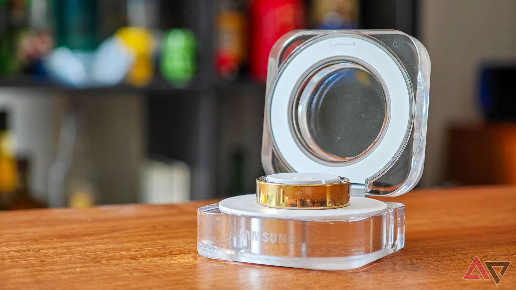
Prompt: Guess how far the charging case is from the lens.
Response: 0.229 m

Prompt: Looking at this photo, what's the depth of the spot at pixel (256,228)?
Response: 0.210 m

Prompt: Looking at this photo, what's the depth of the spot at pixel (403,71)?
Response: 0.217 m

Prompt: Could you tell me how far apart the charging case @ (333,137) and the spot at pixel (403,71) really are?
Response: 0.028 m

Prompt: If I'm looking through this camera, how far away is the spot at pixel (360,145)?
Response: 0.225 m

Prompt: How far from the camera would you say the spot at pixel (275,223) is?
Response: 0.209 m

